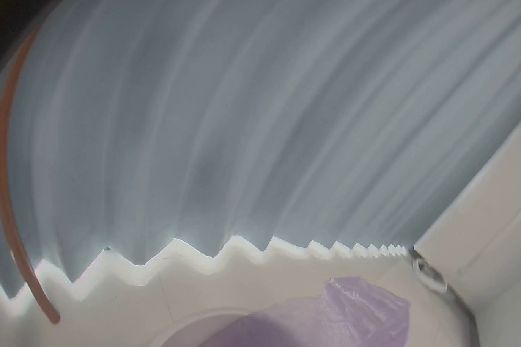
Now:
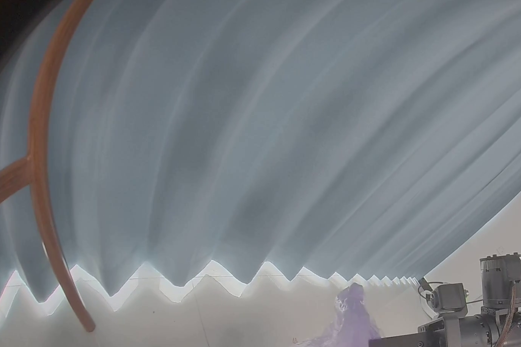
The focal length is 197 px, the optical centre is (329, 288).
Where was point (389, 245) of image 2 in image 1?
[366, 207]
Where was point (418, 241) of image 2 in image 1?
[398, 200]
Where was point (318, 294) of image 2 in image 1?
[297, 266]
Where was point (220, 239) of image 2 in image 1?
[178, 214]
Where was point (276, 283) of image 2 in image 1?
[248, 256]
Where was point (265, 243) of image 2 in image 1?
[223, 208]
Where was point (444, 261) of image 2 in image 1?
[432, 226]
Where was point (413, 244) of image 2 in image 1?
[393, 204]
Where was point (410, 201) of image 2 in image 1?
[378, 152]
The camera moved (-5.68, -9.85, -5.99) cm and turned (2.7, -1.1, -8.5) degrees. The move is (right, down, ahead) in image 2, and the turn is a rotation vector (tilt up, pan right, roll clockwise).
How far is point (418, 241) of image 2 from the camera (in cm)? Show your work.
Match in image 1: (398, 200)
Lens distortion: too large to triangulate
Estimated depth ≈ 110.0 cm
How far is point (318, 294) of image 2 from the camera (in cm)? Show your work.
Match in image 1: (297, 266)
Lens distortion: small
Corrected for the turn = (297, 266) rotated by (-2.7, 1.1, 8.5) degrees = (304, 271)
Parallax in y = 271 − 294 = -23 px
Pixels from centre = 271 − 288 = -17 px
Depth = (focal length × move down − pixels from centre × move ahead) ÷ parallax = (197 × (-9.85) − (-17) × (-5.99)) ÷ (-23) = (-1940.45 − 101.83) ÷ (-23) = -2042.28 ÷ (-23) = 88.8 cm
